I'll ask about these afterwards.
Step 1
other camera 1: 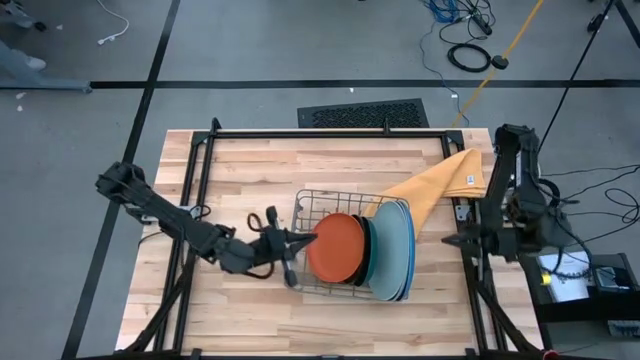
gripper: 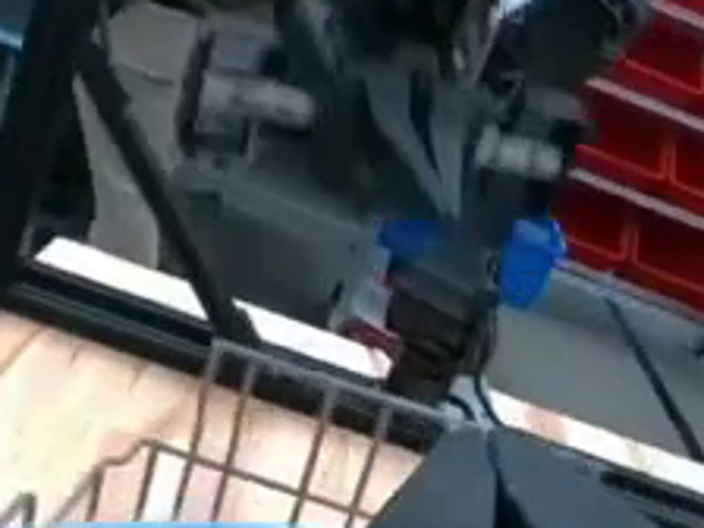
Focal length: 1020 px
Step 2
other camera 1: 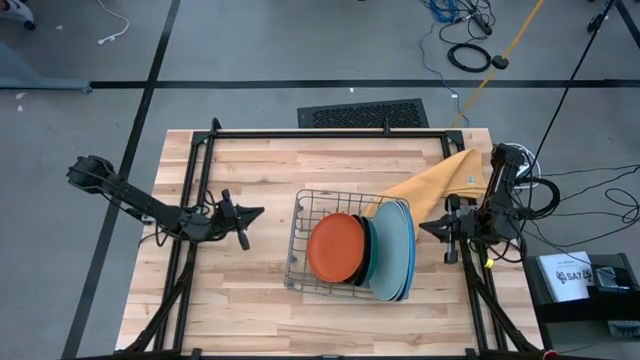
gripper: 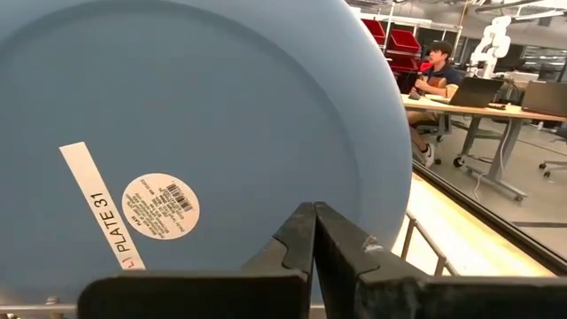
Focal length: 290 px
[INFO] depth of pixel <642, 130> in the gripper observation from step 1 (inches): 144
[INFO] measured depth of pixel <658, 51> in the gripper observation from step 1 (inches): 142
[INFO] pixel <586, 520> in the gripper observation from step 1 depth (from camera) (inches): 3
